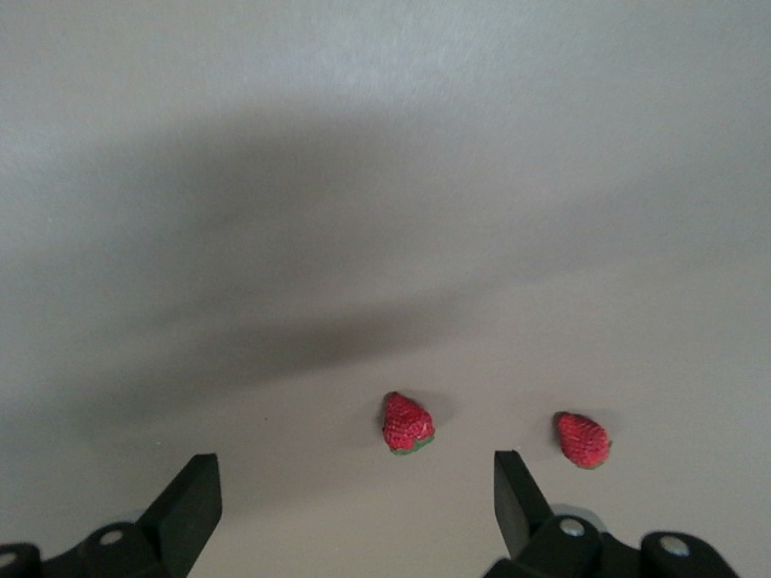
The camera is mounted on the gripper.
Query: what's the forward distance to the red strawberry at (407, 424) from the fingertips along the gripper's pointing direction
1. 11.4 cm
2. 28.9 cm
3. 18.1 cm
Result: 1
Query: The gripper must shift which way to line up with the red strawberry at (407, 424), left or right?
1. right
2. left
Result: 1
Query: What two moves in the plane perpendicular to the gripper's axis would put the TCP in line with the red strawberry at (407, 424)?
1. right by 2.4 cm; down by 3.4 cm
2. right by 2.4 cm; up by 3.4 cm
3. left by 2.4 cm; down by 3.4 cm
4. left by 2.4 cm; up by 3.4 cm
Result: 1
